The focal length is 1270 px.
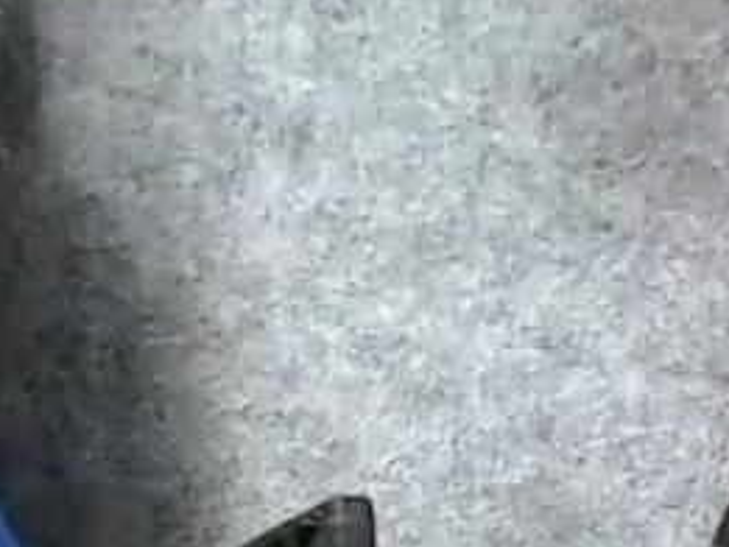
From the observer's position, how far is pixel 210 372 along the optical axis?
175 millimetres

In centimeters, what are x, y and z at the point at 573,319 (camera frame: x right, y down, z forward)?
(2.8, 0.6, 16.9)

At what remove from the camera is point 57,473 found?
0.182m

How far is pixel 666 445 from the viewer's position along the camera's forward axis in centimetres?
17.5

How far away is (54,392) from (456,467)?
57 millimetres

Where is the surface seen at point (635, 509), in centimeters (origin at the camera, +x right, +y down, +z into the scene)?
(3.8, 3.4, 17.9)

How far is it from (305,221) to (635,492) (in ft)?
0.198

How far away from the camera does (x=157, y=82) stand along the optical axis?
16.2 centimetres

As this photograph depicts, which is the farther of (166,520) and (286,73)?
(166,520)

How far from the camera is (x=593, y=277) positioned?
0.549 feet

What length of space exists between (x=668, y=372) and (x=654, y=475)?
0.016 meters

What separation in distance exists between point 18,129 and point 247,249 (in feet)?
0.107

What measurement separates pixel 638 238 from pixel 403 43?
0.040 meters

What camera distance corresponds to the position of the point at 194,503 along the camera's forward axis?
7.17 inches

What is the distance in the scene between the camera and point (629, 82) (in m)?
0.158

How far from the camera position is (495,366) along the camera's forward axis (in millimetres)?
172

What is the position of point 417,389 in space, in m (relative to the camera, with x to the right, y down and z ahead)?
(0.007, 0.016, 0.174)

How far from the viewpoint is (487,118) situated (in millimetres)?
161

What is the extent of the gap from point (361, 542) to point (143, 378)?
0.067m
